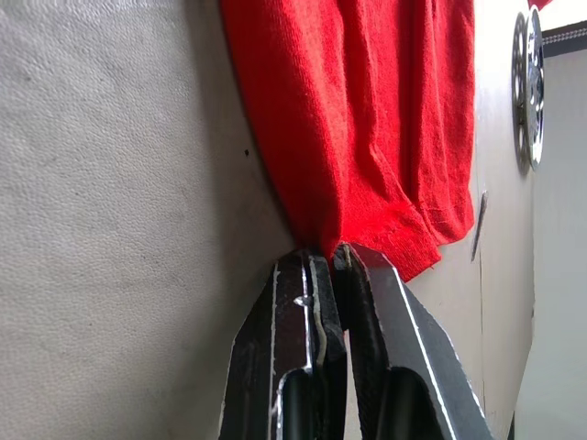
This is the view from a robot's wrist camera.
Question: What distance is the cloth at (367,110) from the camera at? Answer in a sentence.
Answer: The scene depth at the cloth at (367,110) is 12.0 centimetres.

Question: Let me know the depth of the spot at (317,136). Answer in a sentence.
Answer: The depth of the spot at (317,136) is 8.7 centimetres.

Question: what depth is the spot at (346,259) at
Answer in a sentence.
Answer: Measured from the camera, the spot at (346,259) is 9.0 centimetres away.

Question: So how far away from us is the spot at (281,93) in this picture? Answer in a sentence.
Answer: The range from the camera to the spot at (281,93) is 8.4 centimetres.

